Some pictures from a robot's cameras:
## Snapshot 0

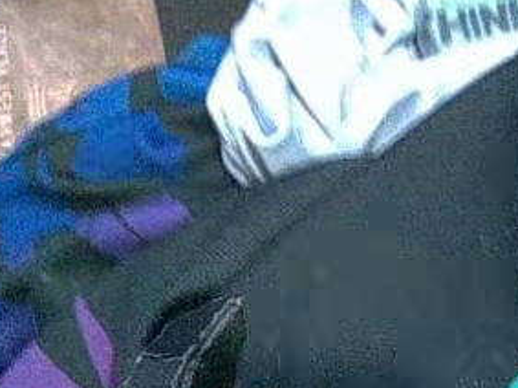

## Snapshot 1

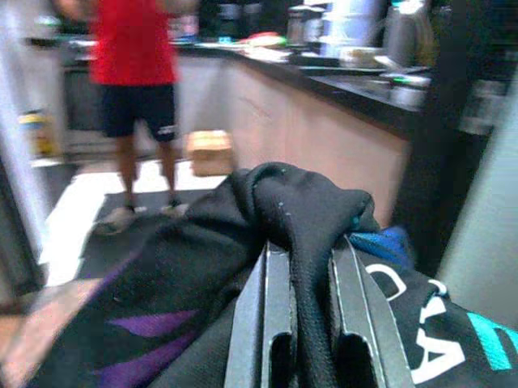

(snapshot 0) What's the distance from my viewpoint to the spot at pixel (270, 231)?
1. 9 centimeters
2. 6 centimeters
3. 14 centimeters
3.
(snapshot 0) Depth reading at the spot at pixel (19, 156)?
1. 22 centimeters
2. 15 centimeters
1.
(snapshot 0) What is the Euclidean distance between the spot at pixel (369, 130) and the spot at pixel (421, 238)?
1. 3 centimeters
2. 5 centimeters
1.
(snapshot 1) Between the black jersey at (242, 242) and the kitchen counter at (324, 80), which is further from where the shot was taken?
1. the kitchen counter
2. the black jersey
1.
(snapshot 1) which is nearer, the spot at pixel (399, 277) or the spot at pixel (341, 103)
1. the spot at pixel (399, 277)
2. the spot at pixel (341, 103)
1.
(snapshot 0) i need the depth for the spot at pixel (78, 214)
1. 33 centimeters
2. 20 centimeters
2.
